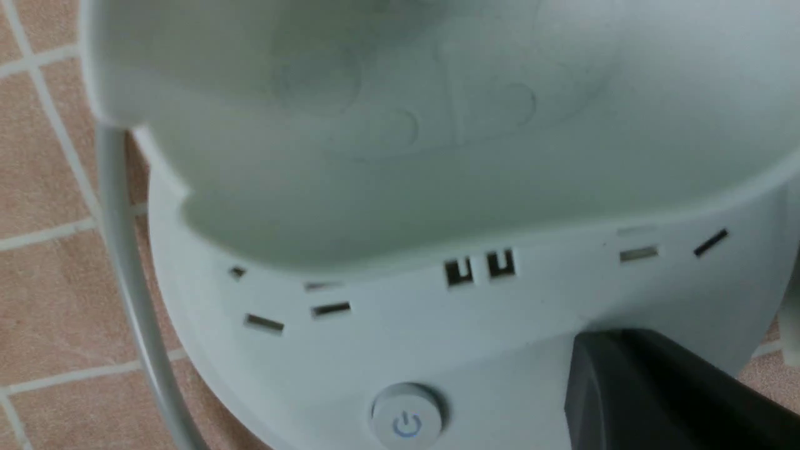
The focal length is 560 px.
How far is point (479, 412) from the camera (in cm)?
12.6
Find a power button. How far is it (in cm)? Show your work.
Position in the image: (407, 425)
Opposite edges: (370, 416), (440, 416)
Span in pixels = 440 − 370 = 70 px
Actual span ≈ 1.5 cm
Distance = focal length × actual span / span in pixels = 560 × 1.5 / 70 = 12.0 cm
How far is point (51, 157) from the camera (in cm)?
13.7
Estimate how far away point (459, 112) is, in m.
0.11
